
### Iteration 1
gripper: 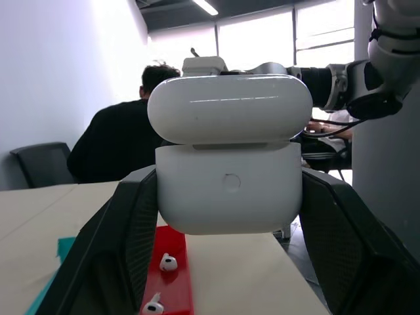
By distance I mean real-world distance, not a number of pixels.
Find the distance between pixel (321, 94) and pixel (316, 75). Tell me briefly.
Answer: It's about 0.026 metres.

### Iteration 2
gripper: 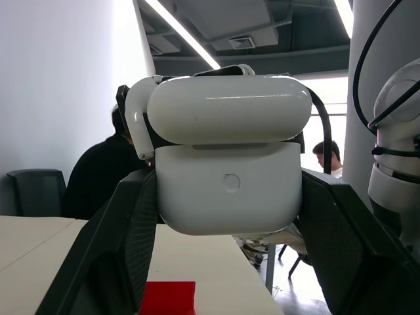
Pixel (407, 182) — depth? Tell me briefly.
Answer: Somewhere near 0.262 metres.

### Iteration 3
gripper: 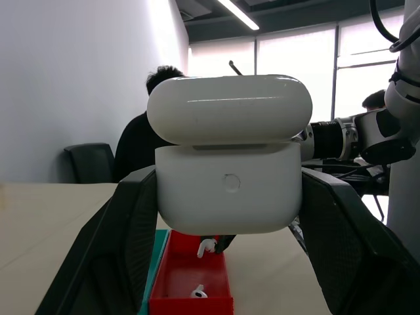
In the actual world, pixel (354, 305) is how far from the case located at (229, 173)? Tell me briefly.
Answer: roughly 0.049 metres
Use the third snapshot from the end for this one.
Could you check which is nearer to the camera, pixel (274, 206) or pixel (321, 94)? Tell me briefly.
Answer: Pixel (274, 206), it seems.

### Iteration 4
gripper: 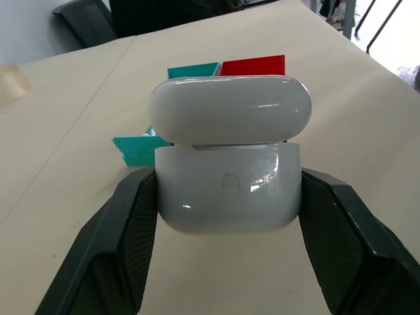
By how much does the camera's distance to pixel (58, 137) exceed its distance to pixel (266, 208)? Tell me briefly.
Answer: I'd say 0.280 metres.
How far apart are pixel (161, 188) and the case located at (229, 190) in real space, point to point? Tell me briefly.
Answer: It comes to 0.022 metres.
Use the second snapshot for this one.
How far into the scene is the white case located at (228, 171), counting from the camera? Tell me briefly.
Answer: I'd estimate 0.085 metres.
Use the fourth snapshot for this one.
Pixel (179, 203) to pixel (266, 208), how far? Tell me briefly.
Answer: Straight line: 0.028 metres.
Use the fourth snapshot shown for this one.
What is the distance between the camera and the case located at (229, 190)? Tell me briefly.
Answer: About 0.084 metres from the camera.
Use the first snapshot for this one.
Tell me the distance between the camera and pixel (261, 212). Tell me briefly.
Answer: 0.085 metres, roughly.
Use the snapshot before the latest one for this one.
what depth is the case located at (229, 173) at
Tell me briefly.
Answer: The camera is 0.086 metres from the case located at (229, 173).
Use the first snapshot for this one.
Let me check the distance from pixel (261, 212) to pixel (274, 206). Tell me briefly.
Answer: roughly 0.005 metres
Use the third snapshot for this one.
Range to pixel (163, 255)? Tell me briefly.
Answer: Estimated at 0.299 metres.
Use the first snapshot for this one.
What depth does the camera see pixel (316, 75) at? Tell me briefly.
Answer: It's about 0.343 metres away.
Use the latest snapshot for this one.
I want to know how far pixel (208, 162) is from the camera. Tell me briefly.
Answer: Looks like 0.084 metres.
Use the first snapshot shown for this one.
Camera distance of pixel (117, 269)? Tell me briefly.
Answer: Maybe 0.061 metres.
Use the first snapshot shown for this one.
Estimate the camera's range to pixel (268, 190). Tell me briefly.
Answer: The camera is 0.084 metres from pixel (268, 190).
